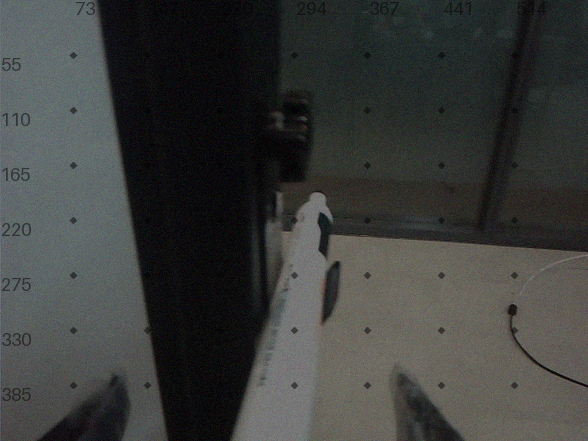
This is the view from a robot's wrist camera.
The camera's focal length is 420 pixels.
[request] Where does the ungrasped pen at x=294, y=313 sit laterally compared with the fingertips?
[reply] 0.7 centimeters to the right
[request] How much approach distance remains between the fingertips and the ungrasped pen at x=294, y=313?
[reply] 1.9 centimeters
